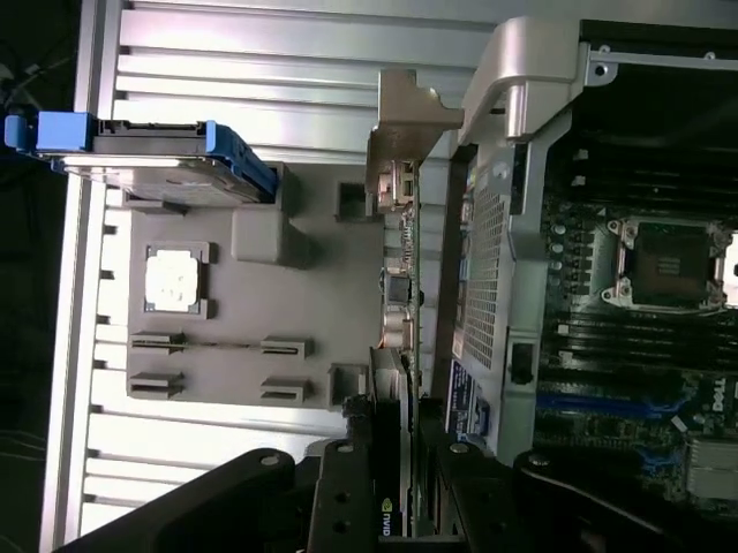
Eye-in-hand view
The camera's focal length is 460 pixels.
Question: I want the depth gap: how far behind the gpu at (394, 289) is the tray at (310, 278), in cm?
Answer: 22.8

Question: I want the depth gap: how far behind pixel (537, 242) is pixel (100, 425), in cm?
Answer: 17.4

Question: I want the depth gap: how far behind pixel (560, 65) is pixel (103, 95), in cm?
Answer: 18.1

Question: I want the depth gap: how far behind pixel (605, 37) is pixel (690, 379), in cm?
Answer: 14.3

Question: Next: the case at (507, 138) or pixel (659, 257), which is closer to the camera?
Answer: case at (507, 138)

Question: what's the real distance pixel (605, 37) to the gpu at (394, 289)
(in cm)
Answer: 17.0

